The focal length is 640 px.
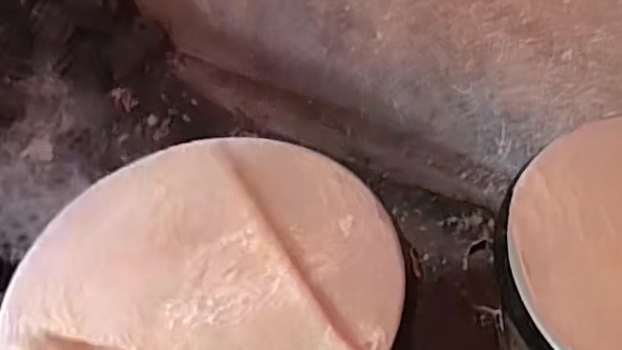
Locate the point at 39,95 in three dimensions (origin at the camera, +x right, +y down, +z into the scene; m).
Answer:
(-0.699, -0.204, 1.837)

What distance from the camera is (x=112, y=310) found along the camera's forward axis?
2.077 feet

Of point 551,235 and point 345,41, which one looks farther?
point 345,41

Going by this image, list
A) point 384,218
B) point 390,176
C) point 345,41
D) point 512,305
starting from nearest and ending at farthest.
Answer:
point 512,305, point 384,218, point 345,41, point 390,176

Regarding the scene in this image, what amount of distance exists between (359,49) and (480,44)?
0.340 m

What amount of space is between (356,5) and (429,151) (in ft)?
1.360

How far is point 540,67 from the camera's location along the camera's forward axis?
4.134 feet

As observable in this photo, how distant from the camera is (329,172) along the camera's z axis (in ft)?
2.344

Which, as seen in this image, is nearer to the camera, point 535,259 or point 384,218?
point 535,259

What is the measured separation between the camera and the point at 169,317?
0.616 m

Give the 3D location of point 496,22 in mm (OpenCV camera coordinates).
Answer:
(373, -305, 1249)

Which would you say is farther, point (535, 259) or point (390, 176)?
point (390, 176)

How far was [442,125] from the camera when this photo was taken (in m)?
1.562

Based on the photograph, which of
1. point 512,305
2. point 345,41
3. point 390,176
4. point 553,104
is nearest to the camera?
point 512,305

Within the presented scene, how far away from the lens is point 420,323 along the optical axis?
5.199ft

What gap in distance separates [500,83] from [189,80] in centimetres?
94.8

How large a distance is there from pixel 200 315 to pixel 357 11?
1011 mm

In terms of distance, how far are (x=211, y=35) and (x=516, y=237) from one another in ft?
4.462

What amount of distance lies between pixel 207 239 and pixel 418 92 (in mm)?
972

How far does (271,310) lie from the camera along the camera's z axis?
0.605m

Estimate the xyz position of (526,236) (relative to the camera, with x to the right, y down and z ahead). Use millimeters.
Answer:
(220, 63, 624)

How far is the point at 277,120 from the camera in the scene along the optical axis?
1.879 m

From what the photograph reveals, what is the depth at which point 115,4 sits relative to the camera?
6.217 feet
